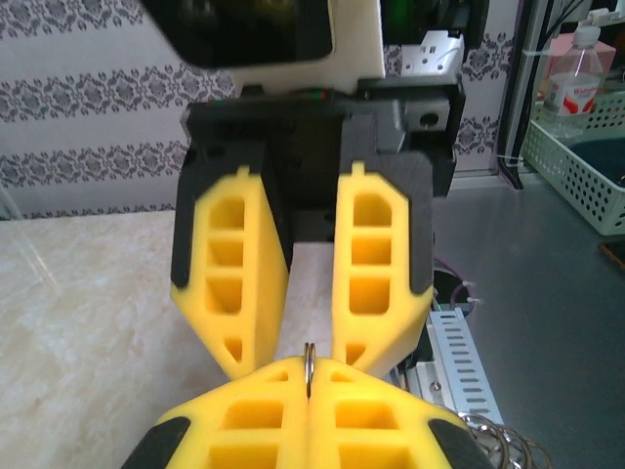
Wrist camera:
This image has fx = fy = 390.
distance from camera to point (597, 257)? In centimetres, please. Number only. 51
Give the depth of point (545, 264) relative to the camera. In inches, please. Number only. 20
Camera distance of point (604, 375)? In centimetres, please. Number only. 38
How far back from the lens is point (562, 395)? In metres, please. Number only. 0.37
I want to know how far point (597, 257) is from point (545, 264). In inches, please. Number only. 3
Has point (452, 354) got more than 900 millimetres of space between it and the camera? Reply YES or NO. NO
